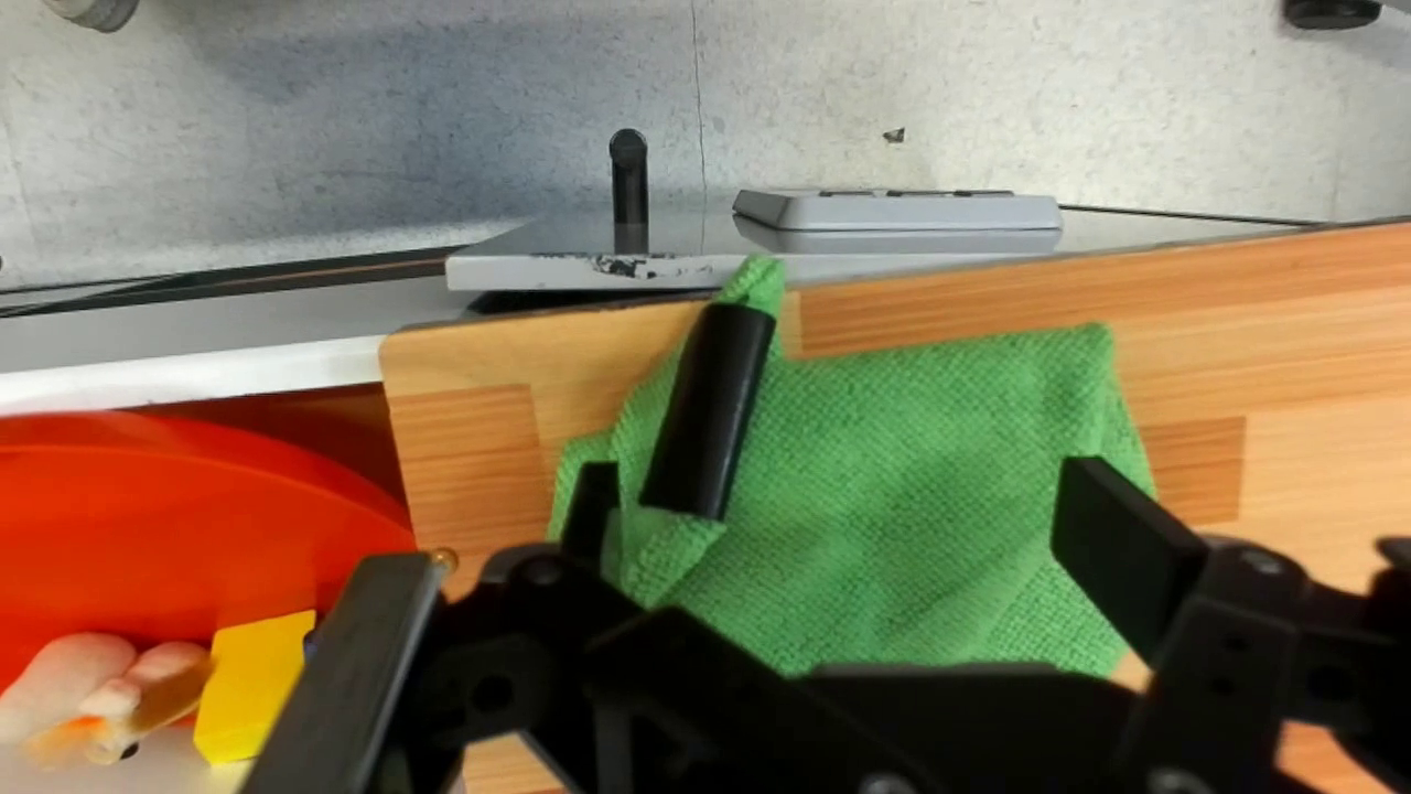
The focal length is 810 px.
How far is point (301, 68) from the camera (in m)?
0.72
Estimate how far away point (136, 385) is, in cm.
21.7
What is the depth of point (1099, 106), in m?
0.75
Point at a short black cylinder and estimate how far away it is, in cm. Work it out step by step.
Pixel: (712, 415)
Edge pixels: (680, 513), (738, 304)
Apparent span = √((738 - 680)² + (513 - 304)²) = 217 px
Physical span ≈ 5.2 cm
Distance from the camera = focal length · physical span / apparent span = 810 · 5.2 / 217 = 19.4 cm
